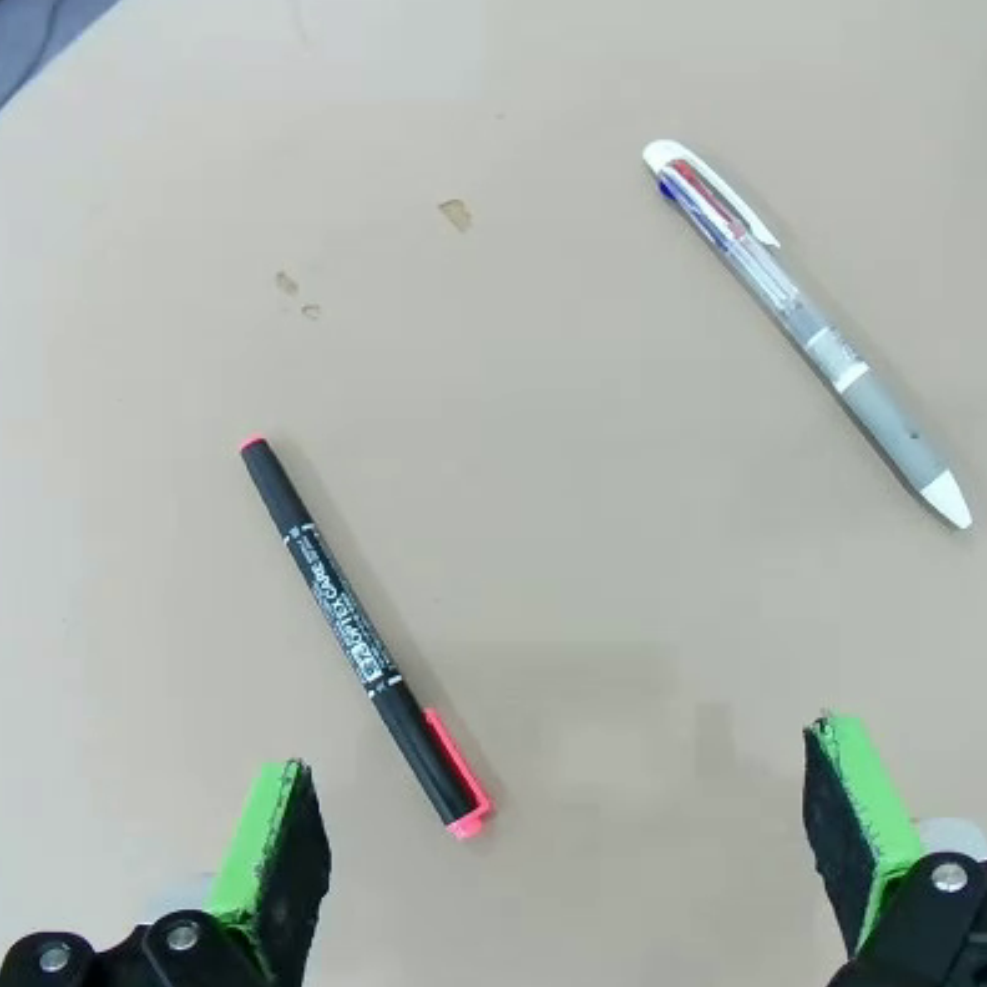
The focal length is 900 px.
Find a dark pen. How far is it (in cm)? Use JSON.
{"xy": [357, 641], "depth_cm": 24.8}
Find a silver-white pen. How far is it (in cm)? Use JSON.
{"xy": [806, 330], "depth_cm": 23.8}
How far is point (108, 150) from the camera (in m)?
0.30
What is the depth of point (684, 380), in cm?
25.0
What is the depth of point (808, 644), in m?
0.24
